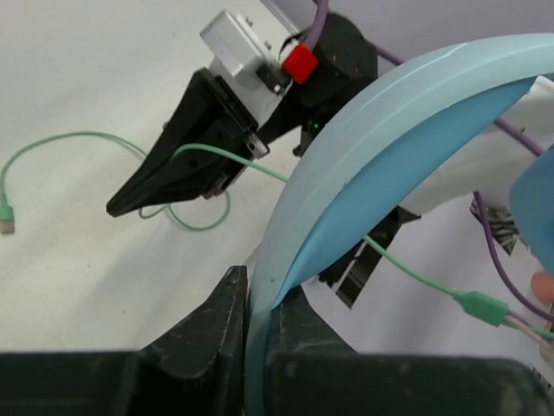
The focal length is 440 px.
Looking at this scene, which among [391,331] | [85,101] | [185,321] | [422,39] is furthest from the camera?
[422,39]

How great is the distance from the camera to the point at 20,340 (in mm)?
437

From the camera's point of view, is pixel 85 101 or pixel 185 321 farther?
pixel 85 101

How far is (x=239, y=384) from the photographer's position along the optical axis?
0.287 feet

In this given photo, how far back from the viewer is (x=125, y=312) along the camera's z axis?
495 mm

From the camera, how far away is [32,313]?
451 mm

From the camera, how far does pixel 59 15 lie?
0.584 m

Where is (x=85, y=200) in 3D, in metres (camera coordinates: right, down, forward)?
(-0.225, -0.008, 0.517)

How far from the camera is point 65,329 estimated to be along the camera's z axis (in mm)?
460

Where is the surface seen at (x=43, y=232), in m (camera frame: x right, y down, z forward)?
(-0.258, 0.027, 0.483)

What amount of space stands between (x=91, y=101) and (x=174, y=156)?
28.7cm

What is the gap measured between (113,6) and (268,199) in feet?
1.145

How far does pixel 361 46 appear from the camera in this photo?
1.183 ft

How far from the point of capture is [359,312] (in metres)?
0.649

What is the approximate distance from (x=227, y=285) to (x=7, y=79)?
0.531 metres

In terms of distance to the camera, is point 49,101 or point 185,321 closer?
point 185,321

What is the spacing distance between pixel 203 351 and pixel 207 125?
10.91 inches

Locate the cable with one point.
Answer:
[79, 134]
